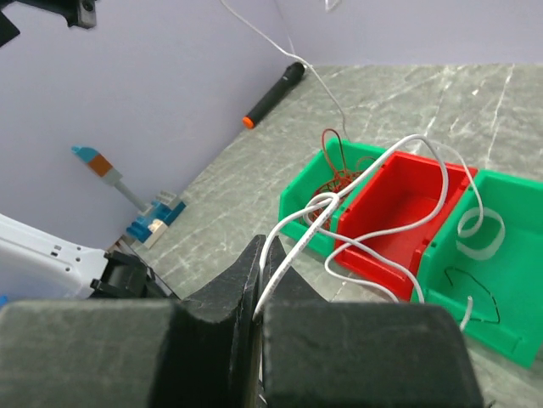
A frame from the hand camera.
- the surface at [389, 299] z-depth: 43 cm
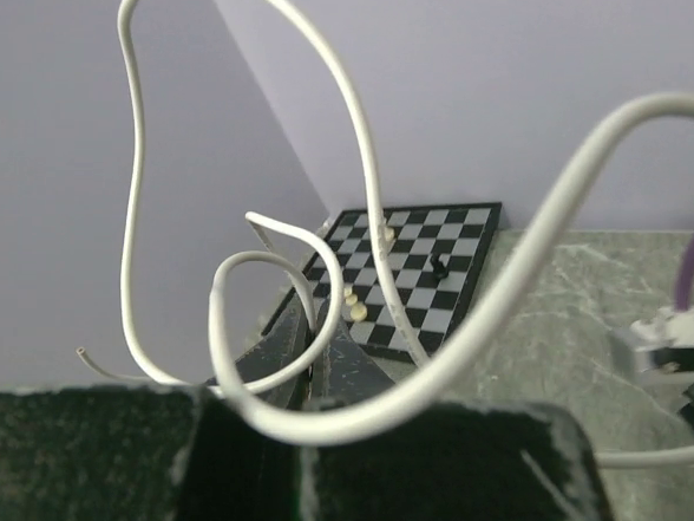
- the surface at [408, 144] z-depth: 76 cm
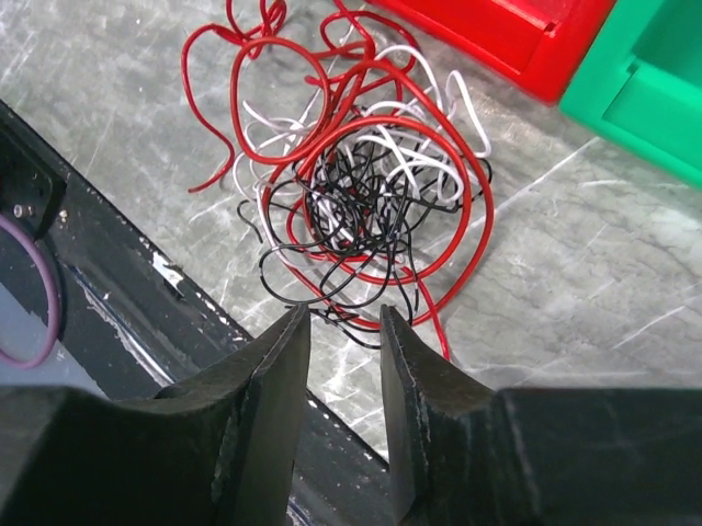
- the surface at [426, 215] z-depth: 21 cm
